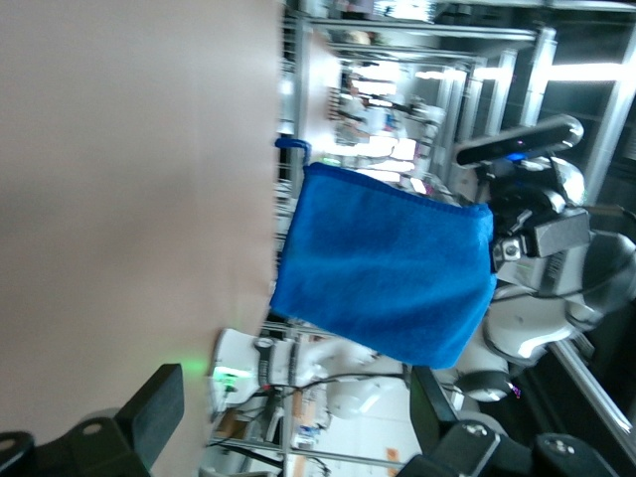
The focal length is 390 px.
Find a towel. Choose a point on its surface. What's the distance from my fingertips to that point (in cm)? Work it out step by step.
Where the fingertips would meet: at (296, 388), depth ≈ 16.4 cm
Towel: at (385, 267), depth ≈ 25.8 cm
Forward = object depth − fingertip depth = 25.8 − 16.4 = 9.4 cm
Right of the fingertips ≈ 5.3 cm
Down from the fingertips ≈ -4.5 cm
Distance = √(forward² + right² + down²) = √(9.4² + 5.3² + (-4.5)²) = 11.7 cm
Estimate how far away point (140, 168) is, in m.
0.552
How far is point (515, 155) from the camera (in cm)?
32.7
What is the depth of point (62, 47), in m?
0.390
